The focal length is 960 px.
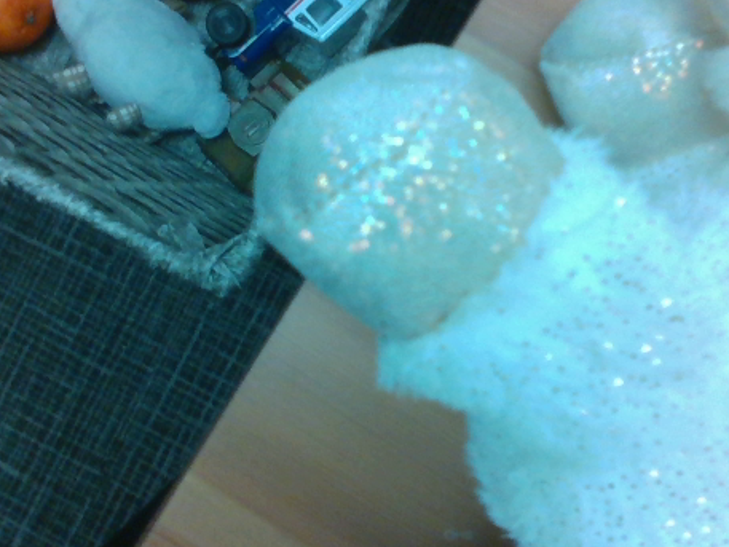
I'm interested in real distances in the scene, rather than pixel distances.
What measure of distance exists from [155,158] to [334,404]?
0.429 metres

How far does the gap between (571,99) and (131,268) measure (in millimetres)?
556

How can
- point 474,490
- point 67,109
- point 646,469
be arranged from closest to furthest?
1. point 646,469
2. point 474,490
3. point 67,109

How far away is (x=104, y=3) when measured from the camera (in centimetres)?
62.4

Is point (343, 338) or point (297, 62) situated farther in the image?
point (297, 62)

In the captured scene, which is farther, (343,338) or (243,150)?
(243,150)

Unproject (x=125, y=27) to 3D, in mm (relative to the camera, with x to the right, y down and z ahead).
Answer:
(-154, -159, 619)

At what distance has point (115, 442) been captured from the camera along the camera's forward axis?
28.04 inches

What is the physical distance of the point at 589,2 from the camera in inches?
7.56

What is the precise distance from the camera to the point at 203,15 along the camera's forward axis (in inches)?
26.73

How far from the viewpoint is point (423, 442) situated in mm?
216

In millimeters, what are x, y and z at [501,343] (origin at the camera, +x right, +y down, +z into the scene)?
(18, 9, 130)

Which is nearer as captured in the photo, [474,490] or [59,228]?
[474,490]

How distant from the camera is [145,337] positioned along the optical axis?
0.708 metres

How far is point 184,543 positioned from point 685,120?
0.457ft

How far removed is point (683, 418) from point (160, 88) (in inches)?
21.38

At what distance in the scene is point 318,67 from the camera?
678 millimetres

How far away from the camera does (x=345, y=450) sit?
217 millimetres

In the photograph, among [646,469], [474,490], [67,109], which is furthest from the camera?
[67,109]

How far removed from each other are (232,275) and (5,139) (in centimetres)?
11.6

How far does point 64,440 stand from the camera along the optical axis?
71.4 cm

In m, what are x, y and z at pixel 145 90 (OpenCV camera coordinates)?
(-0.143, -0.120, 0.627)

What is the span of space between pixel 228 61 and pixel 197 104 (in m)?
0.059
